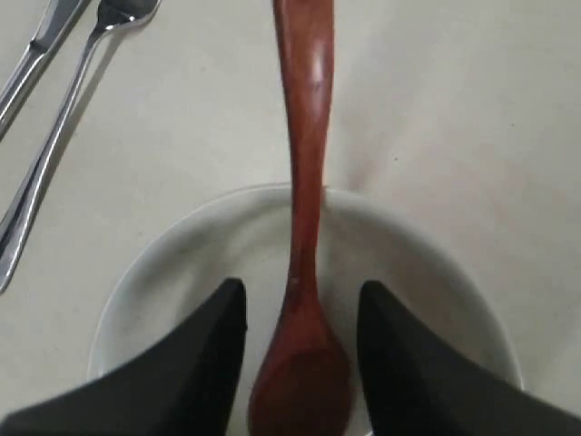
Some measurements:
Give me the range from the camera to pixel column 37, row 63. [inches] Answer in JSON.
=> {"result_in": 8.5}
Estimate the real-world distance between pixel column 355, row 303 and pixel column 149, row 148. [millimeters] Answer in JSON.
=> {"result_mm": 114}
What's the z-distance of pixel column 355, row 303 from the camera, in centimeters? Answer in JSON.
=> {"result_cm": 17.7}
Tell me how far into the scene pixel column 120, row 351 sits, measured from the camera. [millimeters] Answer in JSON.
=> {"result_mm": 153}
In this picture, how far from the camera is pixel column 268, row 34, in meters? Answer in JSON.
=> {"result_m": 0.198}
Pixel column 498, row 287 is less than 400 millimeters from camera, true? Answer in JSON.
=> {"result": true}
